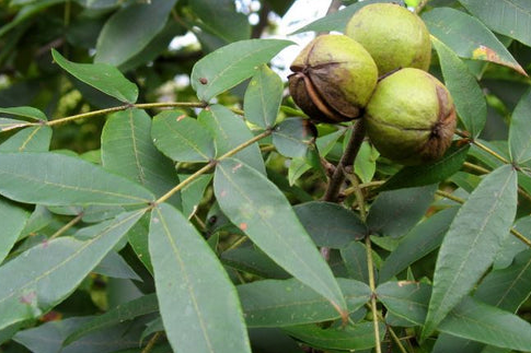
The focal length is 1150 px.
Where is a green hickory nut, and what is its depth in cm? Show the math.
Location: (411, 117)
Endpoints: (403, 69), (418, 163)
Span in the image = √((418 - 403)² + (163 - 69)²) = 95 px
Actual span ≈ 3.9 cm
Depth = focal length · actual span / span in the image = 1150 · 3.9 / 95 = 47.2 cm
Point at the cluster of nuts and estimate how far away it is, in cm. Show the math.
Location: (379, 84)
Endpoints: (320, 36), (449, 141)
Span in the image = √((449 - 320)² + (141 - 36)²) = 166 px
Actual span ≈ 6.8 cm
Depth = focal length · actual span / span in the image = 1150 · 6.8 / 166 = 47.1 cm
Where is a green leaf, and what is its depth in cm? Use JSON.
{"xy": [50, 178], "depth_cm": 46.9}
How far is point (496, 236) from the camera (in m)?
0.46
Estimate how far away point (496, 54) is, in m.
0.51
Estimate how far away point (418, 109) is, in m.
0.46
